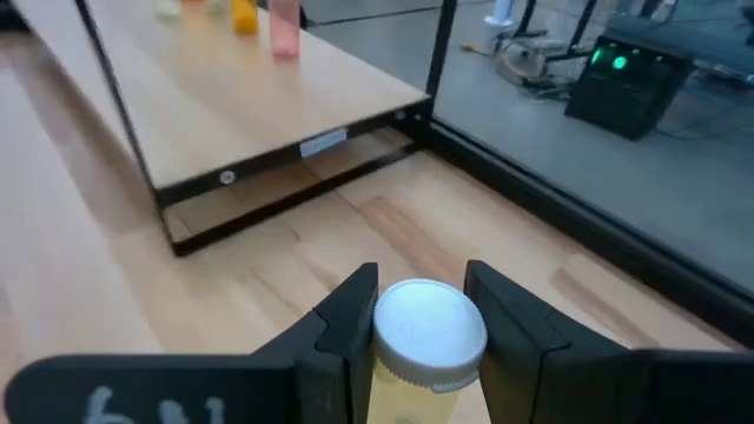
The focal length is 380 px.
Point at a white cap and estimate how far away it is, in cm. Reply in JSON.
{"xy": [430, 330], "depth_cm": 8.1}
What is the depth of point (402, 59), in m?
2.516
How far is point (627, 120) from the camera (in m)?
2.233
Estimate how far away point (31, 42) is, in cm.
39.0
